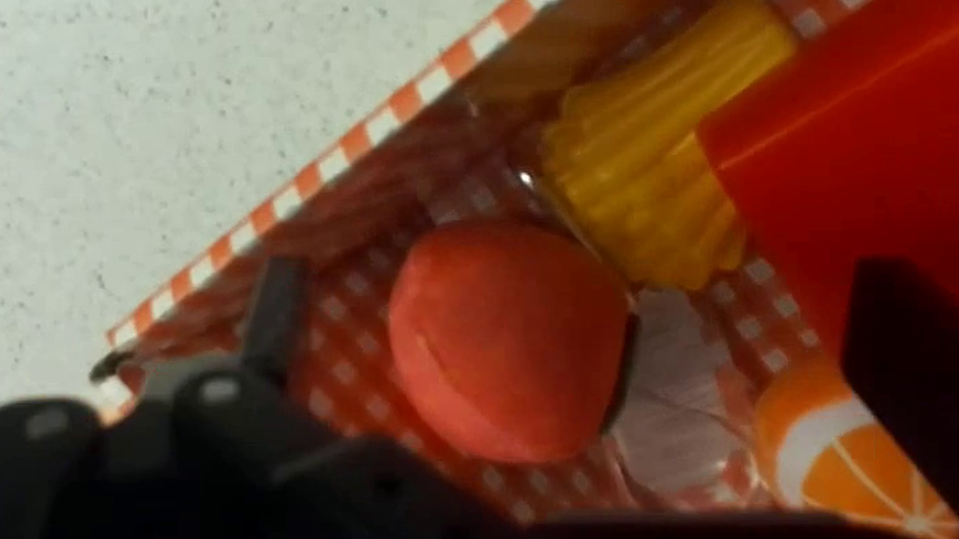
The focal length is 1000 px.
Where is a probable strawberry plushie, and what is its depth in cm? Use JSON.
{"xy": [511, 344], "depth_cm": 19.1}
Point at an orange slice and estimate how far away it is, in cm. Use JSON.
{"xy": [842, 459], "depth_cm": 20.3}
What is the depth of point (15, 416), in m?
0.108
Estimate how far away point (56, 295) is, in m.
0.308
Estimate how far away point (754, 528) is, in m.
0.096
